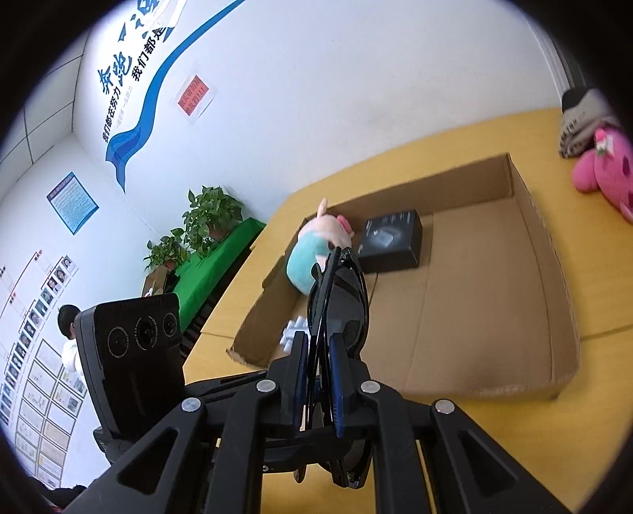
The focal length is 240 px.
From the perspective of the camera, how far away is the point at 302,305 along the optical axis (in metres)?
0.462

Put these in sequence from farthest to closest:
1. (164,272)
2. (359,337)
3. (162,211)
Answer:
(162,211), (164,272), (359,337)

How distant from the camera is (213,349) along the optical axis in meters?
0.572

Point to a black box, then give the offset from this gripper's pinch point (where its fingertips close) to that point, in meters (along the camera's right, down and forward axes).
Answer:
(392, 241), offset (0.112, -0.086, 0.230)

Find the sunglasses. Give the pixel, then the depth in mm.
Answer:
(340, 293), 137 mm

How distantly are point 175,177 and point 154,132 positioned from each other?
0.365m

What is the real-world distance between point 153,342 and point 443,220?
1.436 feet

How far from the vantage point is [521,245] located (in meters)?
0.250

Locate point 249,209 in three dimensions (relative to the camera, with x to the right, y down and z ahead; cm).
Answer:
(-40.9, -37.7, 135.6)

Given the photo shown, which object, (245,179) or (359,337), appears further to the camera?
(245,179)

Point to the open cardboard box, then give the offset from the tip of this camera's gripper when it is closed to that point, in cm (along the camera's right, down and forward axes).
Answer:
(487, 301), offset (20.5, -0.3, 11.5)

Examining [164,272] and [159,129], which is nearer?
[159,129]

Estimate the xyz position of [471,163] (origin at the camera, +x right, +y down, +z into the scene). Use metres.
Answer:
(0.247, -0.177, 0.305)

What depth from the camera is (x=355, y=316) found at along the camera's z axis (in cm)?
13.3

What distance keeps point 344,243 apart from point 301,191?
758 millimetres

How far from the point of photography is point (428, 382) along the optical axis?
0.228 metres

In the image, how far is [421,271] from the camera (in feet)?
1.128

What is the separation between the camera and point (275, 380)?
0.277 feet

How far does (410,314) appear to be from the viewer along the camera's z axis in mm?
307

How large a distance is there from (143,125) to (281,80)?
1.069 meters
